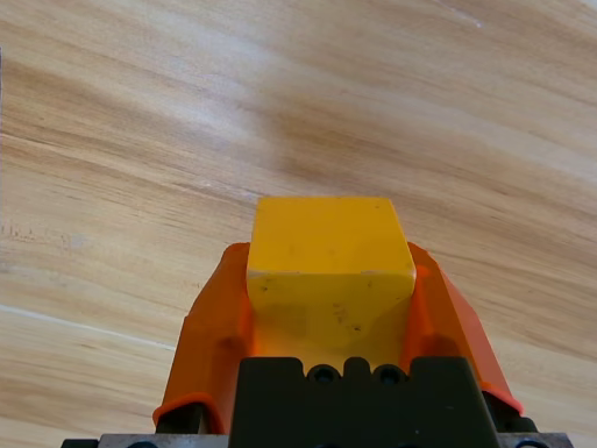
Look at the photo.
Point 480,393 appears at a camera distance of 74 millimetres.
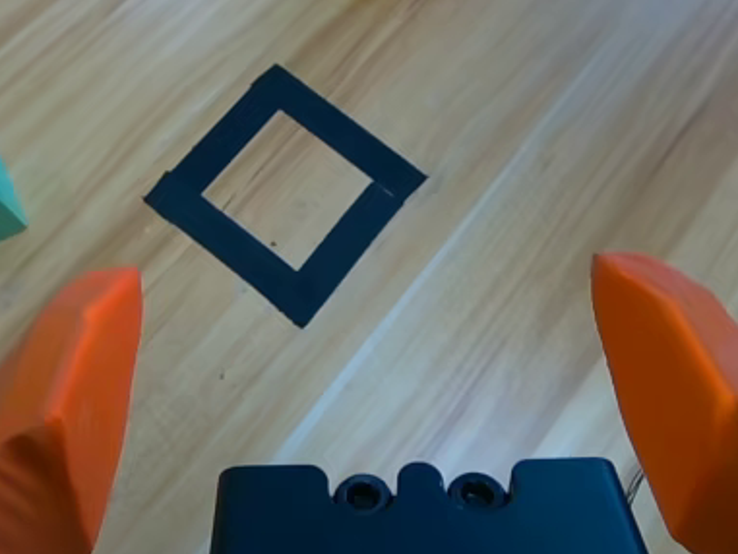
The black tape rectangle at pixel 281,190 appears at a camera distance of 381 millimetres.
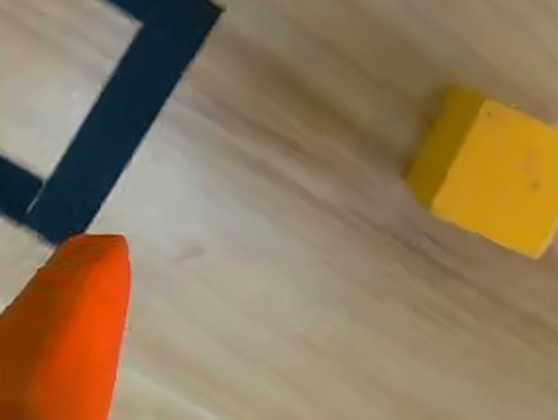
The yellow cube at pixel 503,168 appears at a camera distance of 231 millimetres.
